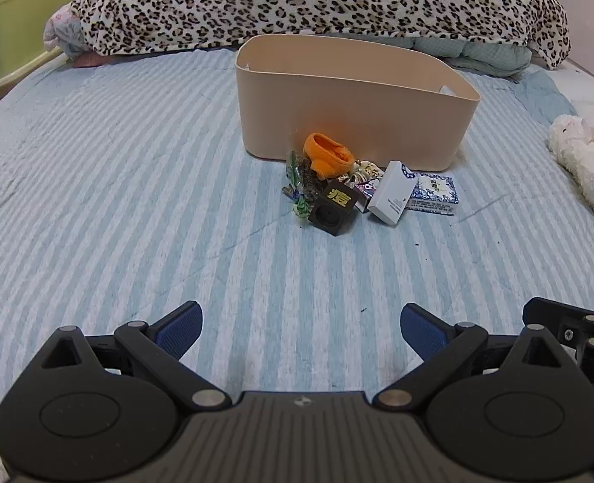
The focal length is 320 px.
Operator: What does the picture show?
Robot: It shows a black gripper above a striped bed that has a beige bin and several small items on it.
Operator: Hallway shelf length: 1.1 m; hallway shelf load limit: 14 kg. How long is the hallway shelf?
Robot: The hallway shelf is 1.1 m long.
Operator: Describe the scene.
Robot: A black gripper reaches over a bed with a blue and white striped sheet. A beige bin stands on the bed, with a few small boxes and an orange object in front of it. Behind the bin is leopard-print fabric, and something white and fluffy is at the right edge.
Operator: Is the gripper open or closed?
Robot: The gripper is open.
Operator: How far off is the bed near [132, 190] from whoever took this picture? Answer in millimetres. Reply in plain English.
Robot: 327mm.
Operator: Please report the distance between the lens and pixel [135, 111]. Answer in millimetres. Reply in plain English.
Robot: Around 450mm.
